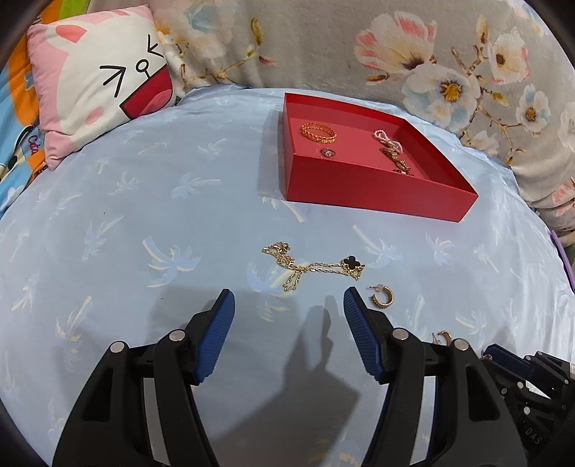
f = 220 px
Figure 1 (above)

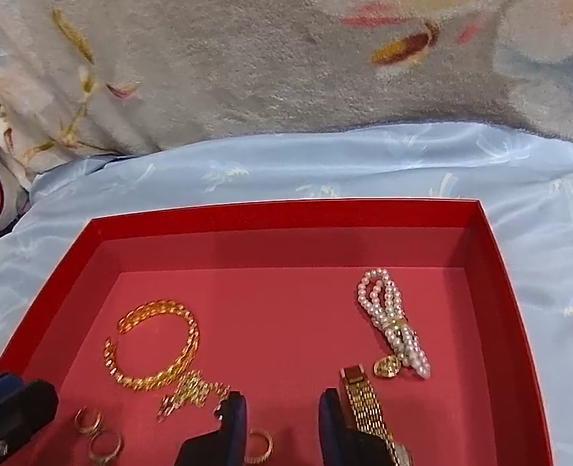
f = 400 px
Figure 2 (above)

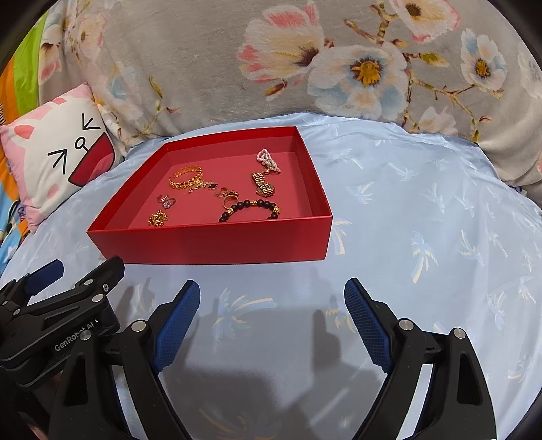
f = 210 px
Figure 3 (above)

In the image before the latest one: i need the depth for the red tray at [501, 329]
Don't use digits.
Six inches
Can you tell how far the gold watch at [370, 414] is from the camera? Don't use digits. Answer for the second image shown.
Six inches
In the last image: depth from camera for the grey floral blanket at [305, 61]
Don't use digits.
Twelve inches
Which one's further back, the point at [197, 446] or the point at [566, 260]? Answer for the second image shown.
The point at [566, 260]
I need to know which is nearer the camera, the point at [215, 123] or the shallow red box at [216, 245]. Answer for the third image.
The shallow red box at [216, 245]
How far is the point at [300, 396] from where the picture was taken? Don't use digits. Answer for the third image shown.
Four inches
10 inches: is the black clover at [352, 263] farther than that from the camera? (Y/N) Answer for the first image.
N
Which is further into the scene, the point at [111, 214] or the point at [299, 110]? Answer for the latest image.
The point at [299, 110]
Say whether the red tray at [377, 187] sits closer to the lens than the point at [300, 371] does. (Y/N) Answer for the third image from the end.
N
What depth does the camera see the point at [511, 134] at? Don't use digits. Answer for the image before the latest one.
Eleven inches
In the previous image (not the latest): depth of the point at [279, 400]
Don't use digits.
Seven inches
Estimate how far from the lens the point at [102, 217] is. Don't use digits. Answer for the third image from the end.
Six inches
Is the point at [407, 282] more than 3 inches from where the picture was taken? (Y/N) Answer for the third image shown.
Y
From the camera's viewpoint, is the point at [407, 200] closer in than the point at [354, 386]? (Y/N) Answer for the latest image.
N
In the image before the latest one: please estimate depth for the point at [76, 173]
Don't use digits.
Seventeen inches
